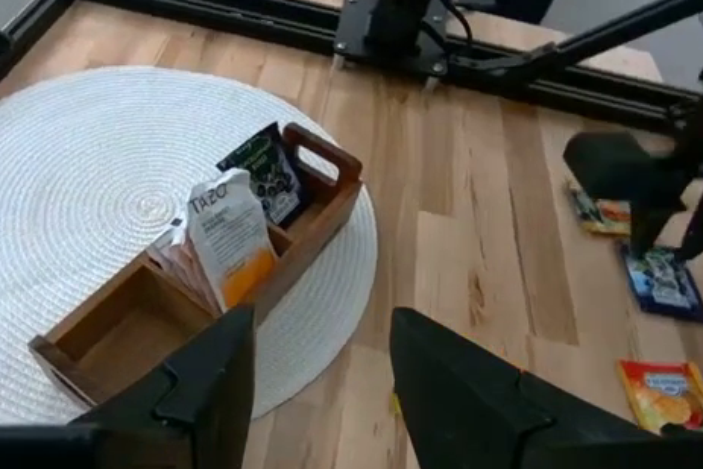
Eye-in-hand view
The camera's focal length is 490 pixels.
Can you confirm the wooden tray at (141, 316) lies to the right of the end effector?
Answer: No.
Determine if the end effector, advanced 10 centimeters along its pointing direction, would still be short of the wooden tray.
Answer: Yes.
